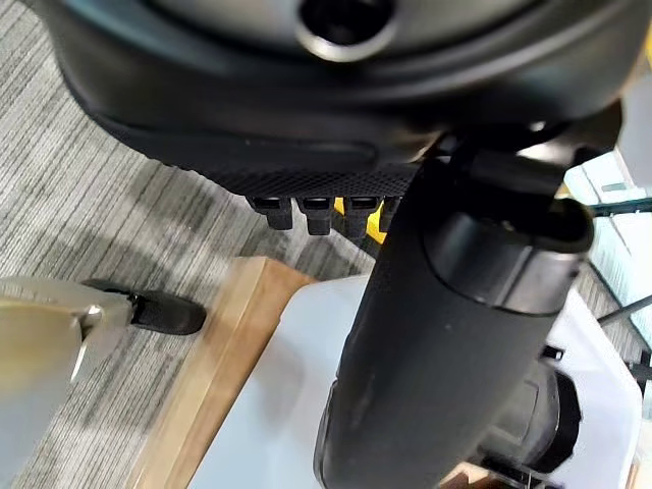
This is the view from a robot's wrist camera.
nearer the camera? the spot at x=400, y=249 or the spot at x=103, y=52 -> The spot at x=103, y=52
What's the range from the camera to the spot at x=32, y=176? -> Around 46.4 cm
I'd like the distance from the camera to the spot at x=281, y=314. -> Around 47.0 cm
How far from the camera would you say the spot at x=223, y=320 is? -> Around 50.8 cm
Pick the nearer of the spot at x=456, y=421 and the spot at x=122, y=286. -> The spot at x=456, y=421
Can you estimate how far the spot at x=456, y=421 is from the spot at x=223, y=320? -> Around 47.9 cm
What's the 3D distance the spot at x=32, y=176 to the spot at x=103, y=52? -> Around 60.8 cm
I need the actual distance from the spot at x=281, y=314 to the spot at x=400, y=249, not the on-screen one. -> Around 41.4 cm
